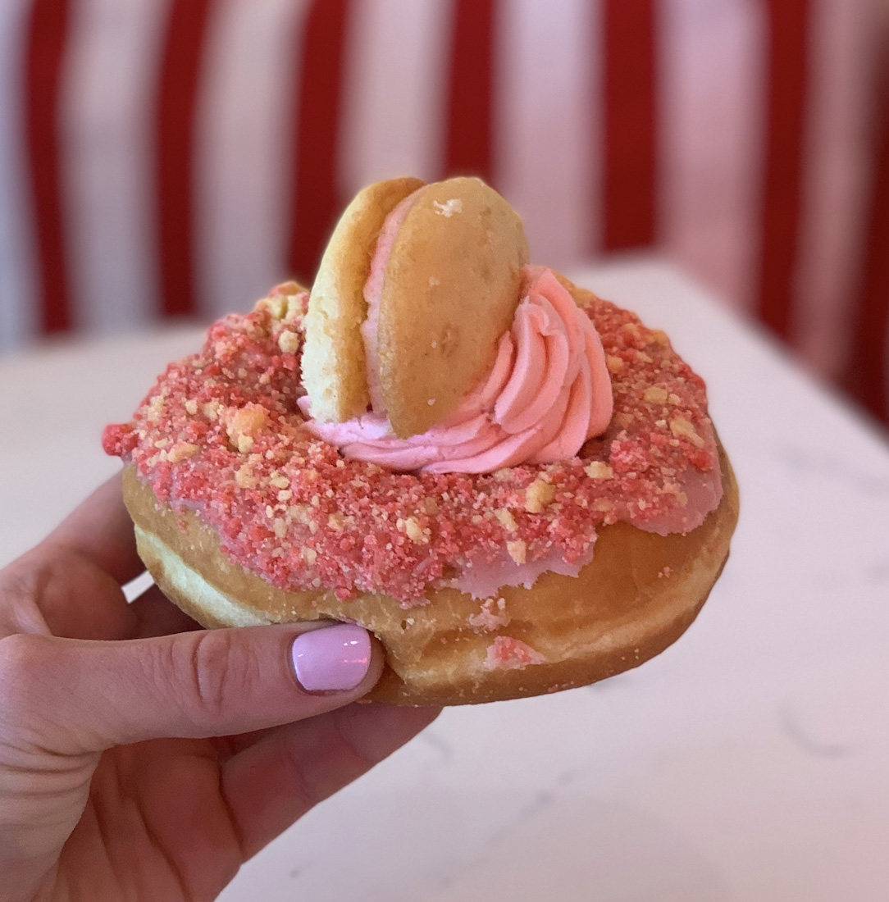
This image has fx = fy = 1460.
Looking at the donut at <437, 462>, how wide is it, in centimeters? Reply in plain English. A gripper closing on the donut at <437, 462> needs an opening of about 10.2 cm.
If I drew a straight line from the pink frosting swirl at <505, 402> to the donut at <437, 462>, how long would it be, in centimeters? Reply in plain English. The pink frosting swirl at <505, 402> and the donut at <437, 462> sit about 1.6 cm from each other.
